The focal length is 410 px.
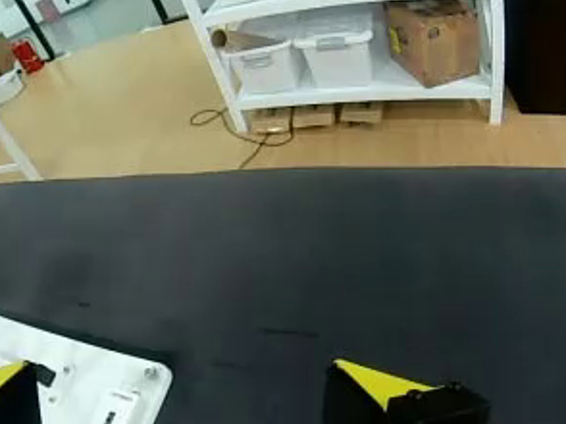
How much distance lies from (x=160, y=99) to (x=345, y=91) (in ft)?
3.661

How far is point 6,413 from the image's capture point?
2.81 inches

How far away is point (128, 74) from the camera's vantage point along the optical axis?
2538 millimetres

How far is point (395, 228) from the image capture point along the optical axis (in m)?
0.337

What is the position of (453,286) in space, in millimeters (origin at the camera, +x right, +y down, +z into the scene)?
(131, 53, 287)

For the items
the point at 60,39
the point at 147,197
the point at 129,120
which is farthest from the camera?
the point at 60,39

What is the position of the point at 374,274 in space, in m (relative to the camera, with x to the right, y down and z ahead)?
(0.073, 0.048, 0.313)

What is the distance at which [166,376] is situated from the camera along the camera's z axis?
28.3cm

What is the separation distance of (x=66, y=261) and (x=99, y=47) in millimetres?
3436

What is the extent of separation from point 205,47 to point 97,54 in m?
2.160

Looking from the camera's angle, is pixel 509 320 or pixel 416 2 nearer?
pixel 509 320

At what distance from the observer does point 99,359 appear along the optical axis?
30.3cm

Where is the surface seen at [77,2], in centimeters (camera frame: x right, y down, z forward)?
(-165.6, -183.7, 284.0)

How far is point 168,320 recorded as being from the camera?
0.326 m

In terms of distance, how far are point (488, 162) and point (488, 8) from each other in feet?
1.745

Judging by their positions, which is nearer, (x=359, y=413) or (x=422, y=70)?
(x=359, y=413)

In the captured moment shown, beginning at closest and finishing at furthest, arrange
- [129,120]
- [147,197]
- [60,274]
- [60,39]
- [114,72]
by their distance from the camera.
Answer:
[60,274] < [147,197] < [129,120] < [114,72] < [60,39]

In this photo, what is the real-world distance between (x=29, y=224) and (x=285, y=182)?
1.158 feet

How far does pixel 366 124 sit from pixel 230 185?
1242 millimetres

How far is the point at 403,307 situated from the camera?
28.7 cm

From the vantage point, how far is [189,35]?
2731 millimetres

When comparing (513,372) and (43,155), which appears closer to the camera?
(513,372)

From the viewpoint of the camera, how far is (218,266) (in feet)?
1.164
